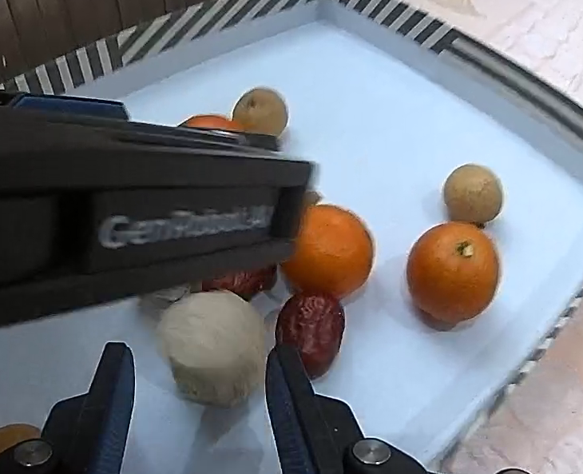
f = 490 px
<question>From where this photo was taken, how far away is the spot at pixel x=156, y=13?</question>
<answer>14.8 inches</answer>
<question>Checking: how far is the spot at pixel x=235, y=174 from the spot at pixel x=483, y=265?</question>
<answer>4.1 inches</answer>
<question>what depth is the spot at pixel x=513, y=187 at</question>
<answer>8.2 inches</answer>
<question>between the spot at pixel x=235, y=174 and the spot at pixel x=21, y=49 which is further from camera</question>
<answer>the spot at pixel x=21, y=49</answer>
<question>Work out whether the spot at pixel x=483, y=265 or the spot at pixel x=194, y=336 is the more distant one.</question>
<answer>the spot at pixel x=483, y=265</answer>
